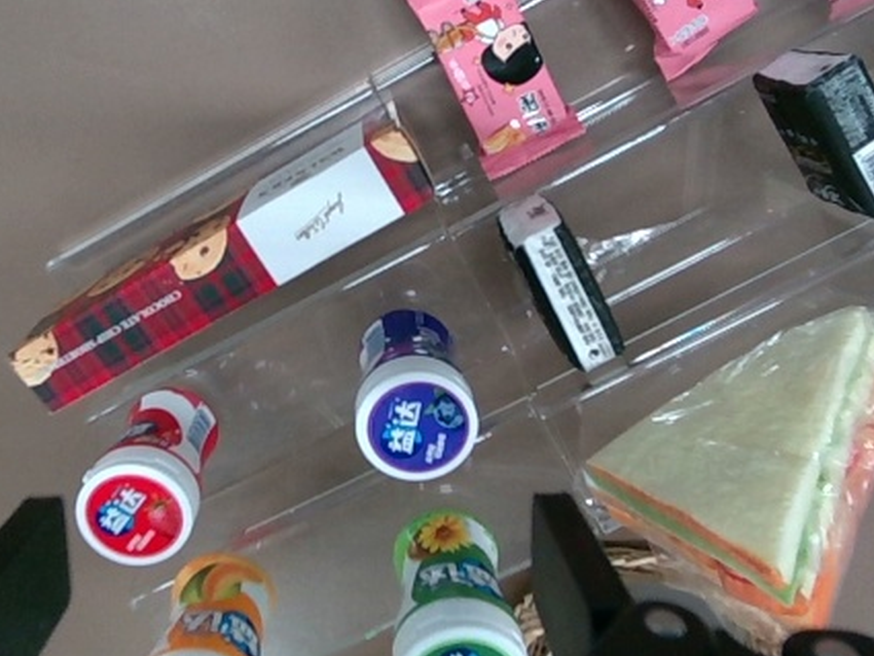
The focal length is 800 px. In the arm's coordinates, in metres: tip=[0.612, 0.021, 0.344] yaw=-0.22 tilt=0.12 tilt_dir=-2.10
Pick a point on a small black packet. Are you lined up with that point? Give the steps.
Small black packet: at (821, 99)
Spot straight below the gripper: (356, 218)
Error right in the image ≈ 0.203 m
Error up in the image ≈ 0.057 m
Image right, in the arm's axes = (cos(yaw), sin(yaw)) = (cos(-0.22), sin(-0.22)) = (0.976, -0.218)
Image up, in the arm's axes = (-sin(yaw), cos(yaw)) = (0.218, 0.976)
Move = error right × image right + error up × image up = 0.203 × (0.976, -0.218) + 0.057 × (0.218, 0.976) = (0.211, 0.011) m
Target = tip + move = (0.612, 0.021) + (0.211, 0.011) = (0.823, 0.032) m
Length of the move = √(0.211² + 0.011²) = 0.211 m
Lined up (within 0.02 m)? 0.211 ≥ 0.02, so no
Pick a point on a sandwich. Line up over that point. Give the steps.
Sandwich: at (747, 476)
Spot straight below the gripper: (356, 218)
Error right in the image ≈ 0.153 m
Error up in the image ≈ -0.080 m
Image right, in the arm's axes = (cos(yaw), sin(yaw)) = (cos(-0.22), sin(-0.22)) = (0.976, -0.218)
Image up, in the arm's axes = (-sin(yaw), cos(yaw)) = (0.218, 0.976)
Move = error right × image right + error up × image up = 0.153 × (0.976, -0.218) + (-0.080) × (0.218, 0.976) = (0.132, -0.111) m
Target = tip + move = (0.612, 0.021) + (0.132, -0.111) = (0.744, -0.090) m
Length of the move = √(0.132² + (-0.111)²) = 0.172 m
Lined up before moving (within 0.02 m)? 0.172 ≥ 0.02, so no
